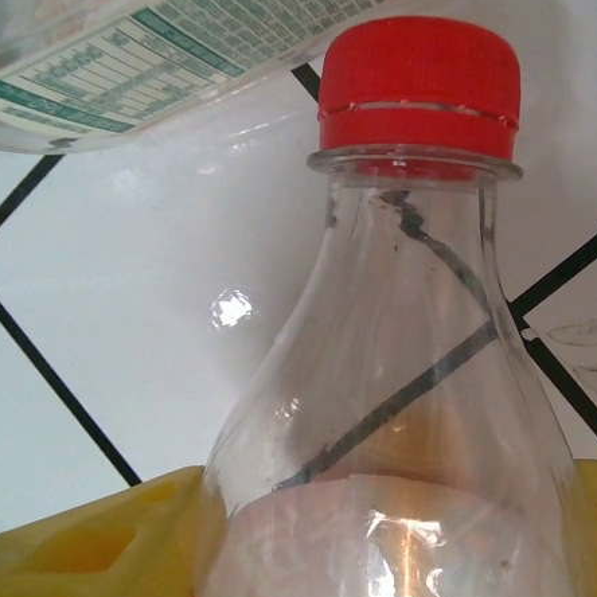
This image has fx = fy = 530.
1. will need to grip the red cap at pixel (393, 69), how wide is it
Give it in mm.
Somewhere near 16 millimetres.
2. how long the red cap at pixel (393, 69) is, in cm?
Estimated 2.9 centimetres.
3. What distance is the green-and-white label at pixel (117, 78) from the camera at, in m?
Somewhere near 0.086 metres.
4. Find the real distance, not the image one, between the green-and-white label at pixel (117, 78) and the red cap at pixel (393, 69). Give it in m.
I get 0.048 metres.
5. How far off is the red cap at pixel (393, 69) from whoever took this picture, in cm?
Estimated at 7.1 centimetres.
